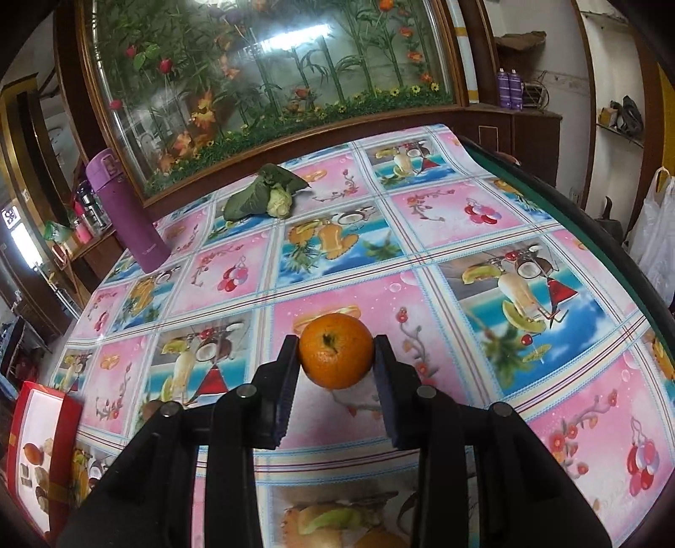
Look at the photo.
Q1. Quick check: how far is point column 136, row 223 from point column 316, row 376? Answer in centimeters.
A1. About 40.6 centimetres.

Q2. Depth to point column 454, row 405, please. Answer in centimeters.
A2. I'd estimate 6.4 centimetres.

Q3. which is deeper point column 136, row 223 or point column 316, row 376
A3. Point column 136, row 223 is further away.

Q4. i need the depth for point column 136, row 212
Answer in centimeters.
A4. I'd say 32.3 centimetres.

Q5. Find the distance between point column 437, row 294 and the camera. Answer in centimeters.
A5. About 19.2 centimetres.

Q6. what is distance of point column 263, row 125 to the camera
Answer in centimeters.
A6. It's 107.9 centimetres away.

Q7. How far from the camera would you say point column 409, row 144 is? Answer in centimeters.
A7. 40.1 centimetres from the camera.

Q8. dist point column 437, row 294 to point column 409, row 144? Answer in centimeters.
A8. I'd say 32.8 centimetres.

